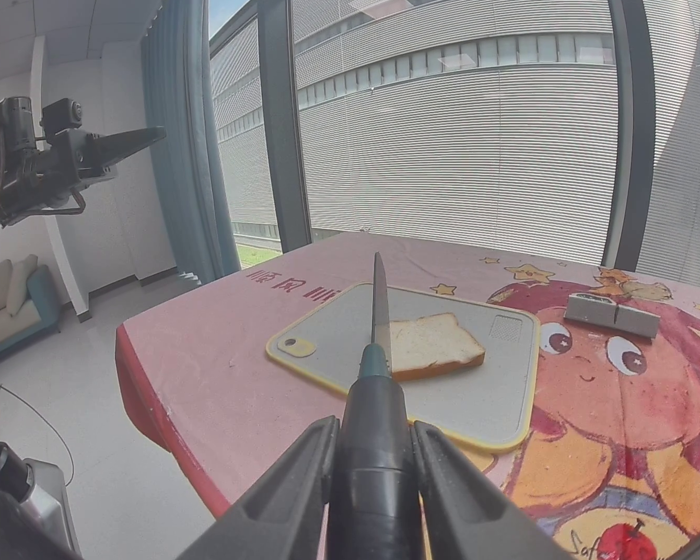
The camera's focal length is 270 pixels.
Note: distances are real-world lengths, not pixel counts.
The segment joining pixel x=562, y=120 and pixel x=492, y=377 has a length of 90cm.
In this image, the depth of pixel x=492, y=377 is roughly 20cm.
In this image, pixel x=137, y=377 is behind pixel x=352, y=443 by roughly 18cm.
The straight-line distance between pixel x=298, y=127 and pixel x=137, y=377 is 141cm.
